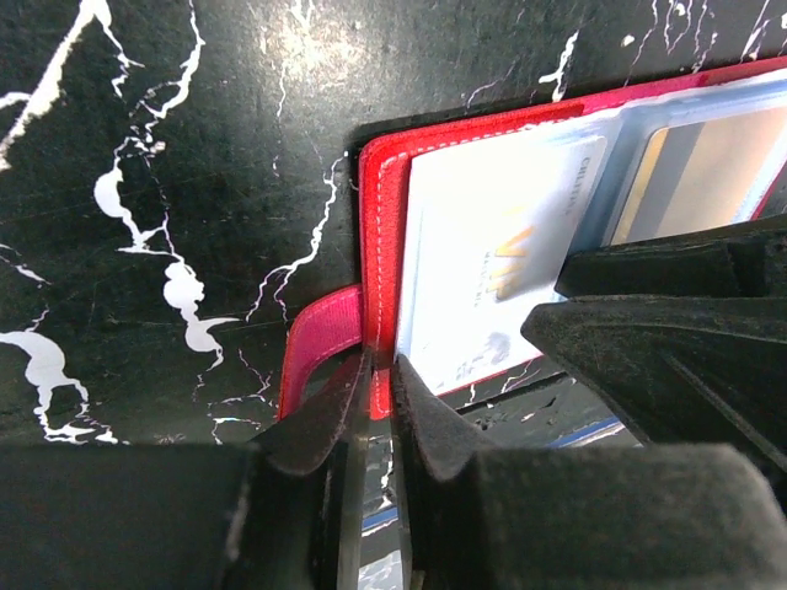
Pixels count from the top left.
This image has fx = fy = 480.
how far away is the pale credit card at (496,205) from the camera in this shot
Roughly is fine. About 5 inches
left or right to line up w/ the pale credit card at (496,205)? Right
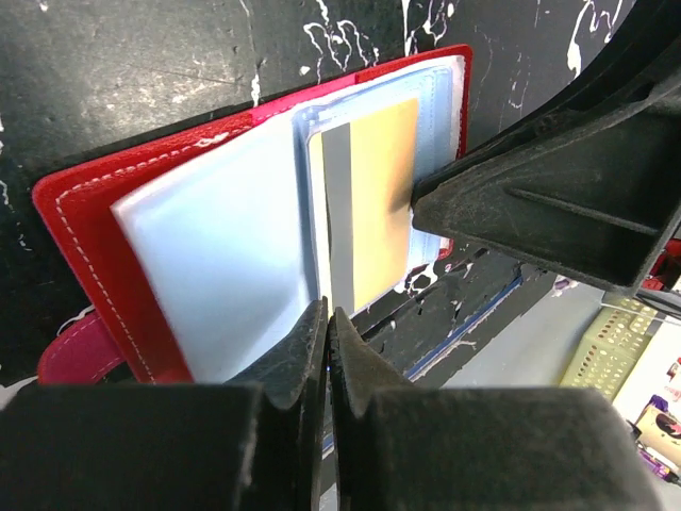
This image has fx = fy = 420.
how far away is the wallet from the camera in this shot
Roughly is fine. About 4 inches
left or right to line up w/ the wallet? Left
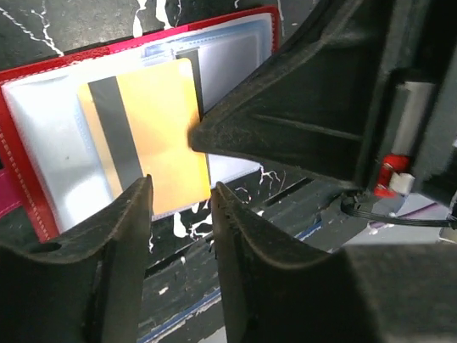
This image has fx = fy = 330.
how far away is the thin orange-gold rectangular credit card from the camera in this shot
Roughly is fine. About 6 inches
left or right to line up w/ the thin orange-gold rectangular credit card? Left
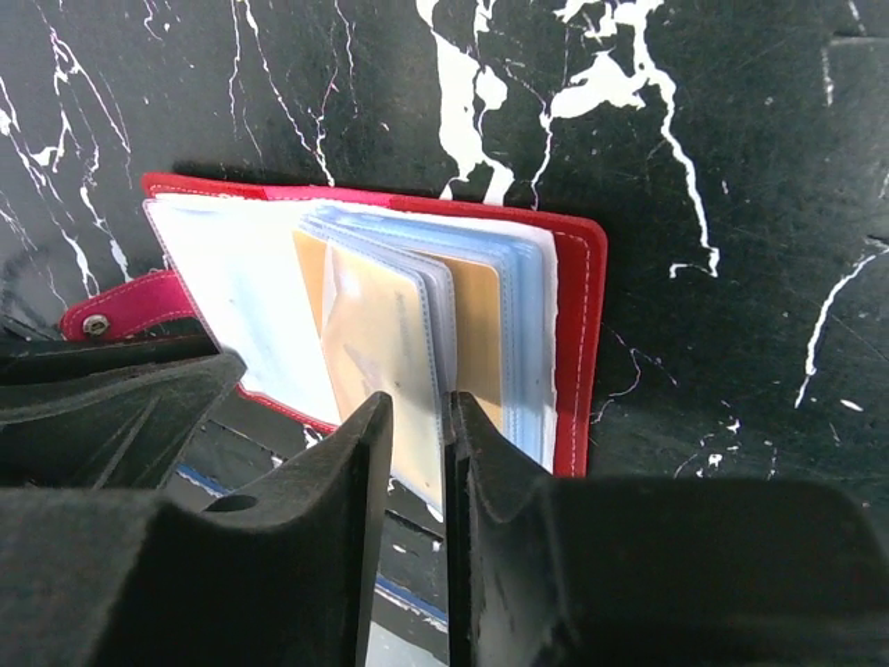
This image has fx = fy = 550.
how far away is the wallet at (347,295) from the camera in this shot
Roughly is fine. About 6 inches
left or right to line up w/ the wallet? Left
